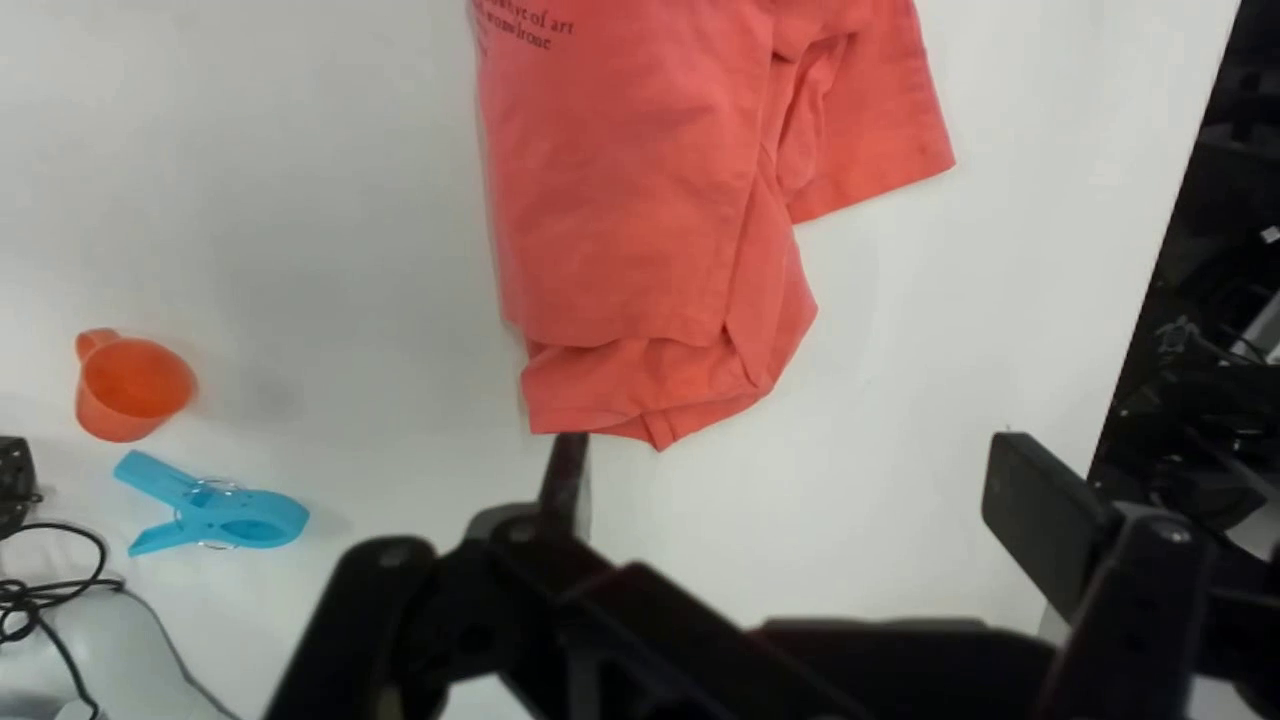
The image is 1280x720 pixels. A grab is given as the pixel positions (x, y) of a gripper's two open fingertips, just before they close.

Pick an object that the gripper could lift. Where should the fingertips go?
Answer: [[207, 547], [210, 469]]

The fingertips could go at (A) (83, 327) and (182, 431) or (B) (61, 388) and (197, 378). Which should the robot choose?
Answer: A

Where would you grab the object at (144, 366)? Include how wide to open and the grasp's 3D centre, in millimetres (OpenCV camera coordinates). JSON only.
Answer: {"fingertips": [[70, 333], [184, 429]], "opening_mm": 85, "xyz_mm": [-323, 14, 461]}

